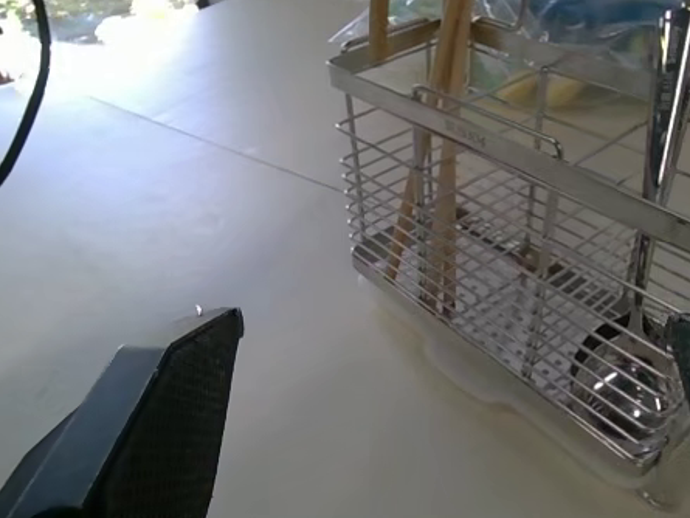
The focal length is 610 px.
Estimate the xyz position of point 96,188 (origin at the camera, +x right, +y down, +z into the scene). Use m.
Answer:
(-0.210, -0.059, 0.527)

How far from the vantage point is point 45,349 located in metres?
0.369

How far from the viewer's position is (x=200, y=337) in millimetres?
86

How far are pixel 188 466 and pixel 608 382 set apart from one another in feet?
0.742

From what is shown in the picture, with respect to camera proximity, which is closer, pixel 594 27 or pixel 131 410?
pixel 131 410

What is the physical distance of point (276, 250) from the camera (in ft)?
1.401

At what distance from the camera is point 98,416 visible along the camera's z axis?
0.218ft

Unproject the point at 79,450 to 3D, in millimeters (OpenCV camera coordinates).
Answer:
(-27, 20, 62)

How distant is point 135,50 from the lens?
2.675 feet

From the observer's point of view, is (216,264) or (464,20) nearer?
(464,20)

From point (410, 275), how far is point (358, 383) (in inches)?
3.13

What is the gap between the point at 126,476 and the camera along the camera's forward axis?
6.2 centimetres

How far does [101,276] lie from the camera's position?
0.423 metres

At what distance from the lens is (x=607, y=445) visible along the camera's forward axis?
0.259 meters

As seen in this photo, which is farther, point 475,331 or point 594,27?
point 594,27

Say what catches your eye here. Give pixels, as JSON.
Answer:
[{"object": "metal spoon", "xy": [665, 124]}]

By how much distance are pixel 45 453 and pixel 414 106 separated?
0.220 metres
